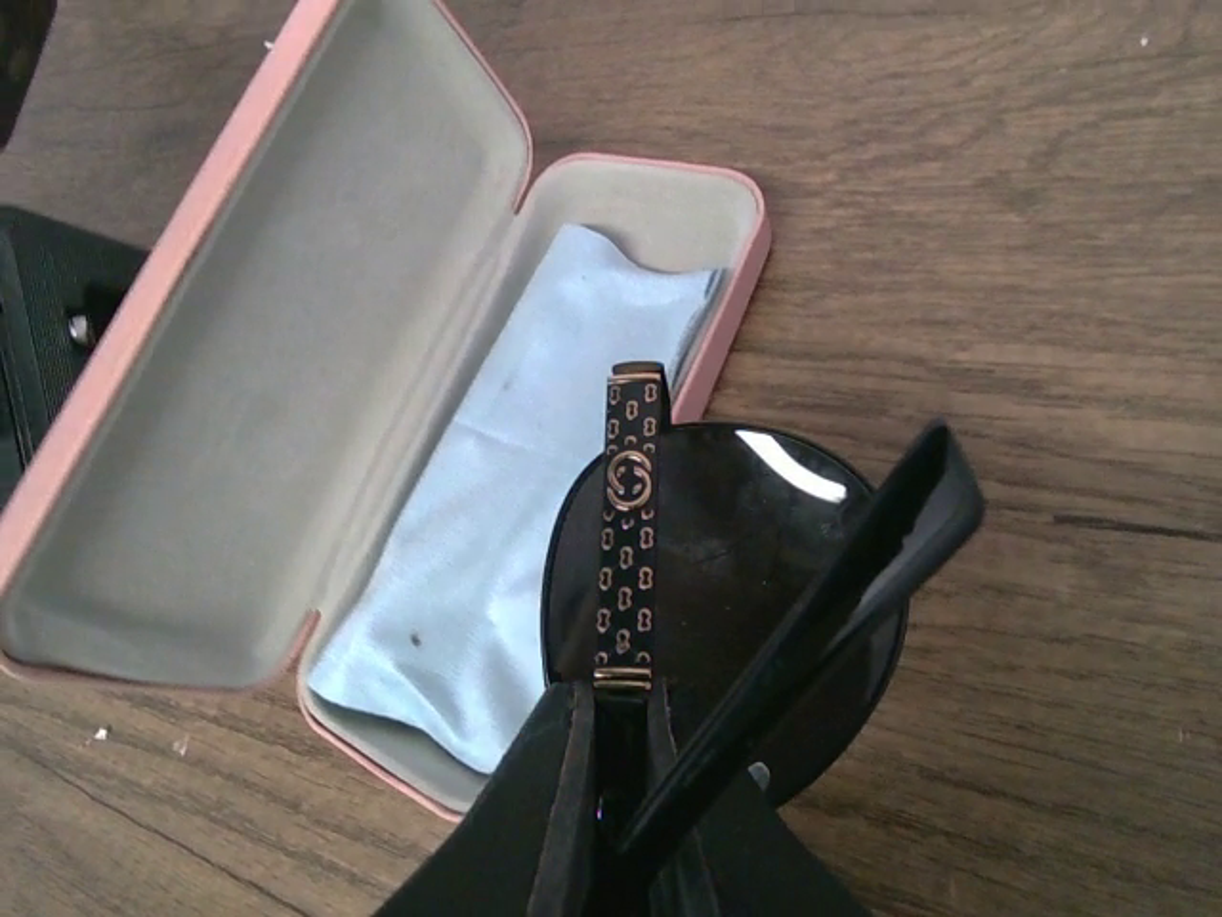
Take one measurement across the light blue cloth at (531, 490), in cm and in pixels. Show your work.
True span ≈ 12.4 cm
Edges: (405, 721), (653, 271)
Apparent span = √((653 − 405)² + (721 − 271)²) = 514 px
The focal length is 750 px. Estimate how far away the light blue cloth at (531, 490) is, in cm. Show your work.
Depth = focal length × true span / apparent span = 750 × 12.4 / 514 = 18.1 cm
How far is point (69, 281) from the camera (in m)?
0.153
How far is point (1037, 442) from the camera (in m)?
0.152
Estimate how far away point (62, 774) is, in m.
0.221
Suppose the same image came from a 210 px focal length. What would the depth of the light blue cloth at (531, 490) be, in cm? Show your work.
Depth = focal length × true span / apparent span = 210 × 12.4 / 514 = 5.1 cm
